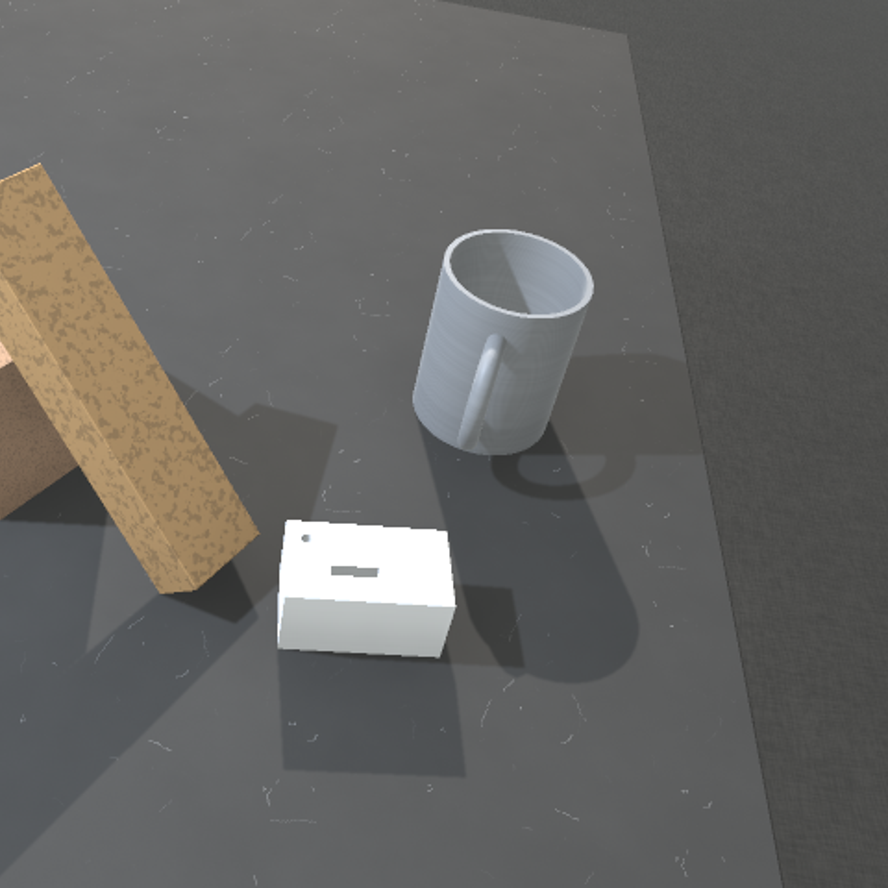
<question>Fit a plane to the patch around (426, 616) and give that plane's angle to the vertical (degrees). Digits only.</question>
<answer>0</answer>
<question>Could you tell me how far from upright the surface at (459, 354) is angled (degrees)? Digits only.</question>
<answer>0</answer>
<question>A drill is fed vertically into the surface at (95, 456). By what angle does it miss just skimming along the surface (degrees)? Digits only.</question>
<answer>0</answer>
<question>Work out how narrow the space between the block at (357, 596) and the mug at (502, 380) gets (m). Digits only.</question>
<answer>0.059</answer>
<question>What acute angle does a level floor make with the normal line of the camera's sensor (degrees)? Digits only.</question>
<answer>42</answer>
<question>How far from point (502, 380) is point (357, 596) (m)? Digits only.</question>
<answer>0.150</answer>
